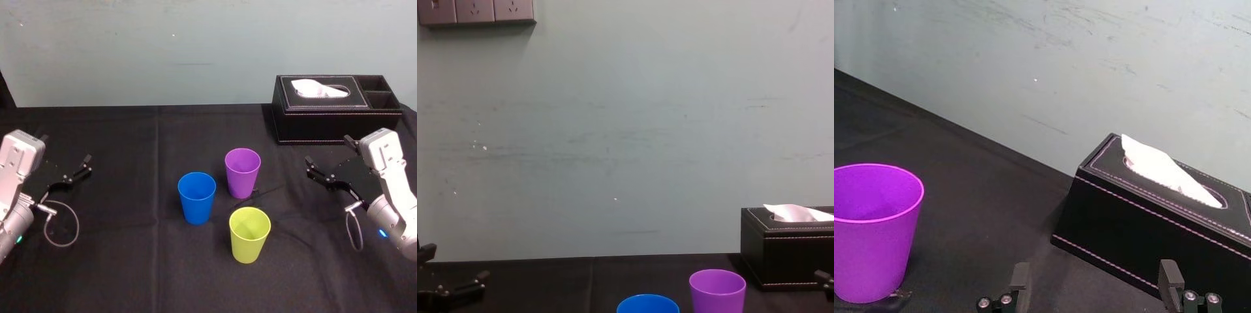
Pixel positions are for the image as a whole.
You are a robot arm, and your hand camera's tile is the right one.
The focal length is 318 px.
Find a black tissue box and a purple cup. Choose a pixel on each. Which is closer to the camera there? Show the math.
Black tissue box: at (1177, 234), depth ~ 27.9 cm
Purple cup: at (867, 229), depth ~ 17.8 cm
Compare the depths: 17.8 < 27.9
Closer: purple cup
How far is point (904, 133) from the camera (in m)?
0.425
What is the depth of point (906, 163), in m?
0.370
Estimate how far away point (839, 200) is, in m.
0.215
